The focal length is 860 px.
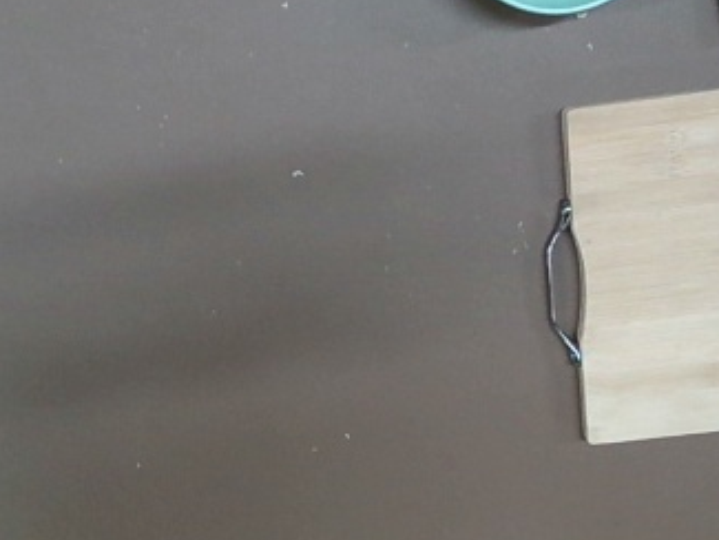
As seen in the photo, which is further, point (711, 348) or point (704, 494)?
point (704, 494)

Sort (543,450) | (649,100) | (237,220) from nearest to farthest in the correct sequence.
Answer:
(649,100) < (237,220) < (543,450)

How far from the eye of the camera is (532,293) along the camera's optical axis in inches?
23.08

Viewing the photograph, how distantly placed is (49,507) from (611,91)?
0.498 meters

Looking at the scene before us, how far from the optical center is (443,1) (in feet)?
1.762

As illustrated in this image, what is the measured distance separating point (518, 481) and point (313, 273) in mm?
215

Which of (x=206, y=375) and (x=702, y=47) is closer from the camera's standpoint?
(x=702, y=47)

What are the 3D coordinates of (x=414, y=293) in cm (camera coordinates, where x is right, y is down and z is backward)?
(3.8, 1.6, -58.8)

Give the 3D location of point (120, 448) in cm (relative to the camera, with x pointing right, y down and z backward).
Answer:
(-17.4, 13.0, -62.4)

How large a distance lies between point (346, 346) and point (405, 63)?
7.75 inches

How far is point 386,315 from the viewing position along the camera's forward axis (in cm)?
59.3

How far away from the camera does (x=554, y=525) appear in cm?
63.2

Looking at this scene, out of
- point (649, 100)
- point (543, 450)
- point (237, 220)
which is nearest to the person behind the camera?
point (649, 100)

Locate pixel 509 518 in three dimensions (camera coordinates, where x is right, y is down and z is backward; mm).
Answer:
(111, 183, -632)

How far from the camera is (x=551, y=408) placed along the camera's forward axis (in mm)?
608

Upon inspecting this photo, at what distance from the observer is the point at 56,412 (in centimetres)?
61.7

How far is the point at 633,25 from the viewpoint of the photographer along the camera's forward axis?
0.538 meters

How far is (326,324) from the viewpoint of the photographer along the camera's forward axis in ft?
1.953

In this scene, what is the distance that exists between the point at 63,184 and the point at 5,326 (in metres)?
0.113

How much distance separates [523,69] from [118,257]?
0.298 m

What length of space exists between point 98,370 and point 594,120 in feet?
1.245

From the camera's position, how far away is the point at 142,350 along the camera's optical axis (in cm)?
60.3
